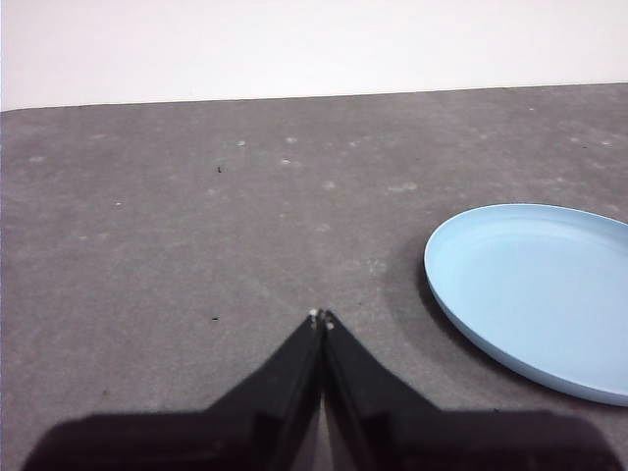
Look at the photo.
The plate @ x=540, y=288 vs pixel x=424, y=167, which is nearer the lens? the plate @ x=540, y=288
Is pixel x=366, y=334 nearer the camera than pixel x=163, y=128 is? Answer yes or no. yes
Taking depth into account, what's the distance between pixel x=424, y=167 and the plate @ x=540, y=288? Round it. 23 cm
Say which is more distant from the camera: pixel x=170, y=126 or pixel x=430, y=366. pixel x=170, y=126
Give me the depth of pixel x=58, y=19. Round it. 62 cm
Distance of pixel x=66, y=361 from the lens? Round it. 26 cm
